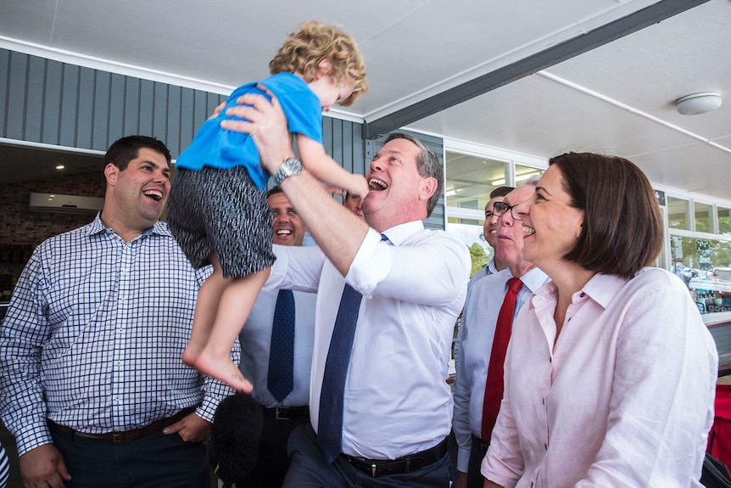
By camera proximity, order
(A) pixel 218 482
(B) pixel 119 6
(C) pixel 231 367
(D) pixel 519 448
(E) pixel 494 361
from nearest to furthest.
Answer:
1. (C) pixel 231 367
2. (D) pixel 519 448
3. (E) pixel 494 361
4. (B) pixel 119 6
5. (A) pixel 218 482

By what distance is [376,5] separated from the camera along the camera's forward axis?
2.92 metres

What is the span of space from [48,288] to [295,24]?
2.15 m

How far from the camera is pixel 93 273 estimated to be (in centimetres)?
203

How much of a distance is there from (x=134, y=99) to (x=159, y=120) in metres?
0.22

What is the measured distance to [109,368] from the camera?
1913mm

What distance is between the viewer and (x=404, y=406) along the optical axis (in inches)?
59.7

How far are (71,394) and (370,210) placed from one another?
1360mm

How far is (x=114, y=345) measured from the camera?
1.94 meters

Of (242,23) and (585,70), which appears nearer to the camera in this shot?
(242,23)

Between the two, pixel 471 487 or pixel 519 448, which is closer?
pixel 519 448

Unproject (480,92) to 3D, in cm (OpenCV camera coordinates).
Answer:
(92, -121, 390)

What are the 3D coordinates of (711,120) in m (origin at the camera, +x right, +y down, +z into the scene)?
(3.71, -1.32, 5.25)

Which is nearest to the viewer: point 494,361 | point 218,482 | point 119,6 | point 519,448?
point 519,448

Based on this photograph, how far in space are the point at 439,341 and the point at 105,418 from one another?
1.31m

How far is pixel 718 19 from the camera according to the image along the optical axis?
3156 millimetres

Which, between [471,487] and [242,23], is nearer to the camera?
[471,487]

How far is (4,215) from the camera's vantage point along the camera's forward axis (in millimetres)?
9797

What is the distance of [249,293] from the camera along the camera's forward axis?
1.21 meters

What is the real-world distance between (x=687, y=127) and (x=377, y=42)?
412cm

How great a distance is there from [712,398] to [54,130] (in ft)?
13.3

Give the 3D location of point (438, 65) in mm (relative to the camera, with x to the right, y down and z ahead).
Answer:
(565, -1387, 3809)

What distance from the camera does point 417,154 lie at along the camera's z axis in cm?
185
